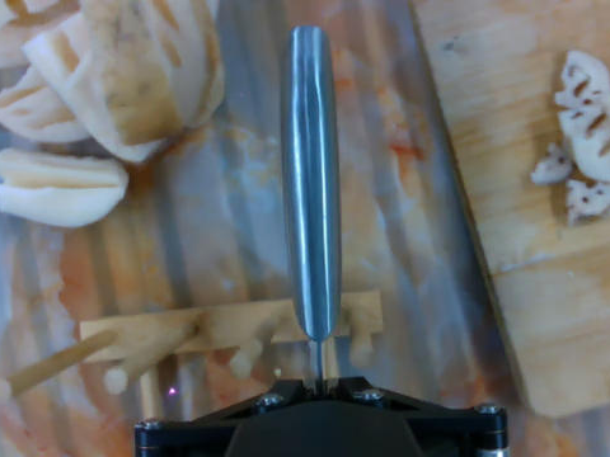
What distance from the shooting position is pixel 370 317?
0.29 metres

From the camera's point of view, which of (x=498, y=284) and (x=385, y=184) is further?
(x=385, y=184)

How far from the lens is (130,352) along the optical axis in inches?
11.96

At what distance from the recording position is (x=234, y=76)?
1.028 feet

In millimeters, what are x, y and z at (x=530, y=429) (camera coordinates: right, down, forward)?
(120, 107, 300)

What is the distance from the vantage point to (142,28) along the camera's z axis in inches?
9.64

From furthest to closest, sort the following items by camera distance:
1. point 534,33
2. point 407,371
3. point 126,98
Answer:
point 407,371 > point 534,33 > point 126,98

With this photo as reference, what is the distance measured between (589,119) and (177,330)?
22.8 centimetres

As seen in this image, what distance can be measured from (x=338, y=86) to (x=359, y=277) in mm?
103

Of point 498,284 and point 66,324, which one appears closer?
point 498,284

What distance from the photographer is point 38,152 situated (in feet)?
1.01

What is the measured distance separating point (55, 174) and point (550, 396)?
274mm

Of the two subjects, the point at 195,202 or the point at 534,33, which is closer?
the point at 534,33

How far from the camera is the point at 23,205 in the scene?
0.30 meters

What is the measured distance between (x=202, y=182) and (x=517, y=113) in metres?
0.17

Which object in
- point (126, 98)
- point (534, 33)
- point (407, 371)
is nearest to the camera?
point (126, 98)

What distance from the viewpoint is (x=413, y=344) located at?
0.31m

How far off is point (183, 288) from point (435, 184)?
0.485ft

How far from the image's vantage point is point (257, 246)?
0.31 m

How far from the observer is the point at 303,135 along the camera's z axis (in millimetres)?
153

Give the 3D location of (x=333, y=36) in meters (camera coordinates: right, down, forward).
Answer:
(0.015, -0.103, 0.309)

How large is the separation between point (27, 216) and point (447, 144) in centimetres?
22.1

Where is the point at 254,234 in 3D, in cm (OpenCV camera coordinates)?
(-2.7, 0.3, 31.3)
